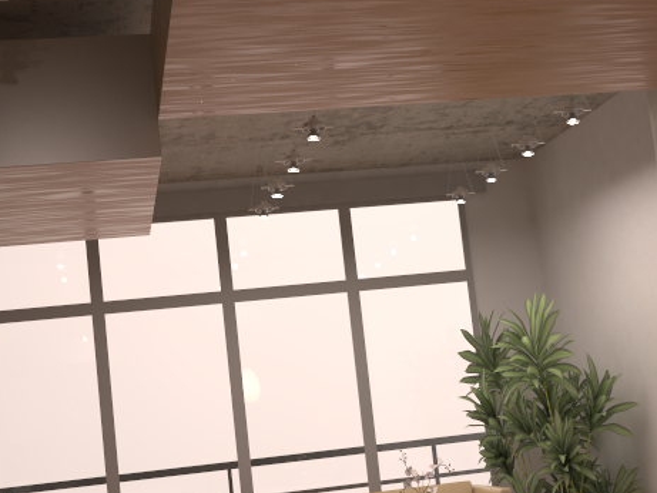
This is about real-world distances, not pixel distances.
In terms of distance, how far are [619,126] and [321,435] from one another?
3393 millimetres

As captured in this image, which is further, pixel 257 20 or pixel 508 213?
pixel 508 213

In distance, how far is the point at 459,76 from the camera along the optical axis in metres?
5.52

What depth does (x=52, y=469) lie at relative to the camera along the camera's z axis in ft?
31.7

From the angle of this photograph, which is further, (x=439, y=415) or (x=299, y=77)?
(x=439, y=415)

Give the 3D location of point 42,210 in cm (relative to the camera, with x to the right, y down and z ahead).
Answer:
(-149, -19, 662)

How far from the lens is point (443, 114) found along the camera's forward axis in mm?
8806

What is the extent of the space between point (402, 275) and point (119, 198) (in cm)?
418

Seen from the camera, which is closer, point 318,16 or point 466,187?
point 318,16

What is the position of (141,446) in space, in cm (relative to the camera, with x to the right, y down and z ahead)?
(-145, 156, 978)

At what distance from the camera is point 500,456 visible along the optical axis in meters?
9.63

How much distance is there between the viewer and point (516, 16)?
15.6 ft

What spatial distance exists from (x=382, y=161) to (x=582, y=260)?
1800mm

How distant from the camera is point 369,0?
4.40 m

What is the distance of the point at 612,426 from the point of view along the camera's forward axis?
28.2 feet

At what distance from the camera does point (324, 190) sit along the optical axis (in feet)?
33.8

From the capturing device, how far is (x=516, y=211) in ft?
34.7

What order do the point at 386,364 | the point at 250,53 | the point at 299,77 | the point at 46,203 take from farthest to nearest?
the point at 386,364
the point at 46,203
the point at 299,77
the point at 250,53

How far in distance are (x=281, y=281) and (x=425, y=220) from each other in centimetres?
132

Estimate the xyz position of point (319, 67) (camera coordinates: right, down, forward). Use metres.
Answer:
(-0.03, -0.73, 5.16)

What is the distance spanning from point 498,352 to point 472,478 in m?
1.09

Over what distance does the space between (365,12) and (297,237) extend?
5.78 m

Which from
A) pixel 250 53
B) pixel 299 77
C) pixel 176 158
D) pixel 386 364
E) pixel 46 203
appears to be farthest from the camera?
pixel 386 364
